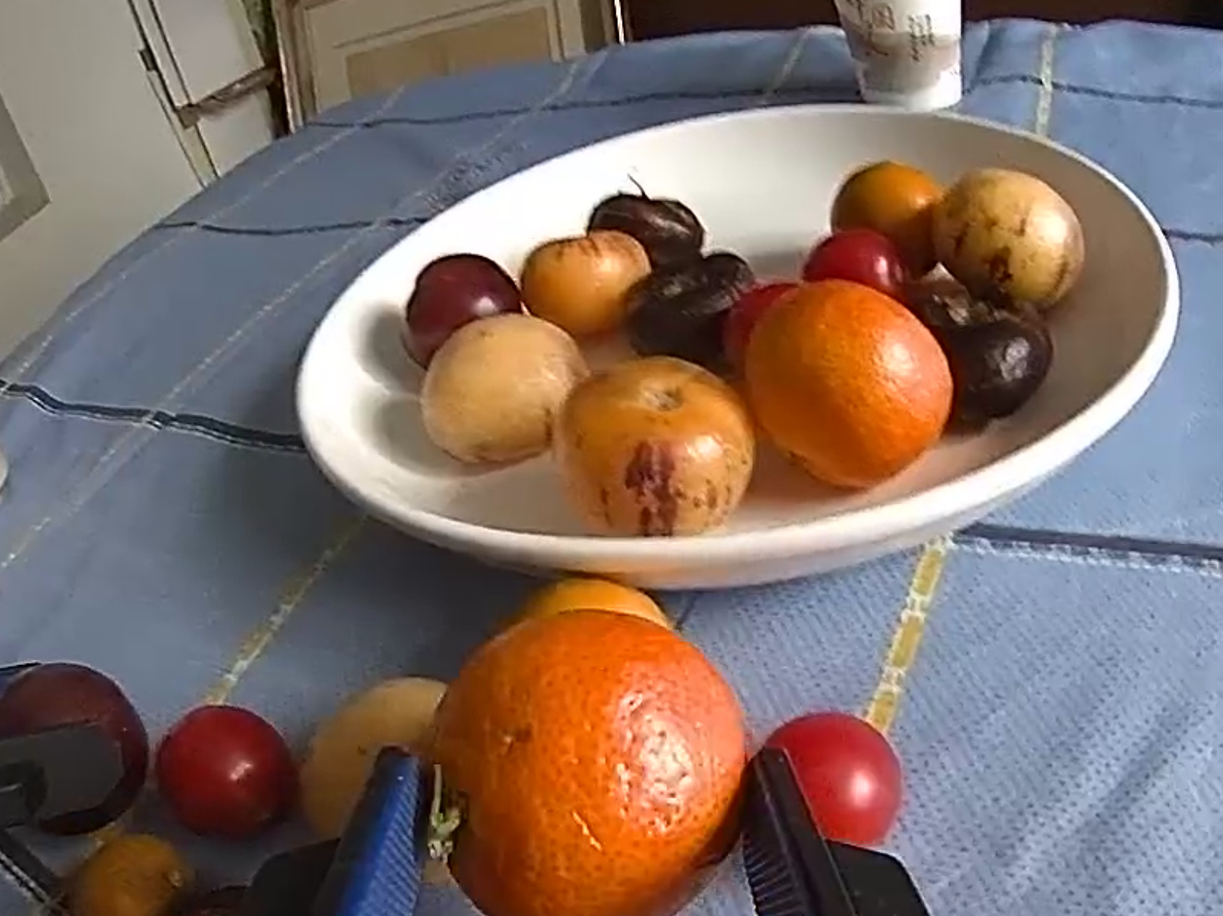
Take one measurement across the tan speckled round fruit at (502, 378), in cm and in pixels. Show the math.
True size ≈ 4.3 cm
Edges: (459, 458), (536, 317)
Size in pixels = √((536 − 459)² + (458 − 317)²) = 161 px
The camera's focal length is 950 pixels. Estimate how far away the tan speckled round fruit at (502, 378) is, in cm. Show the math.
Distance from the camera = focal length × true size ÷ size in pixels = 950 × 4.3 ÷ 161 = 25.4 cm
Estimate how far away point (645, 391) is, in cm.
20.1
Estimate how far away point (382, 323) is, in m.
0.310
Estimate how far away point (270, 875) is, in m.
0.093
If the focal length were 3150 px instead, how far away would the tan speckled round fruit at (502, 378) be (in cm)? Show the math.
Distance from the camera = focal length × true size ÷ size in pixels = 3150 × 4.3 ÷ 161 = 84.1 cm
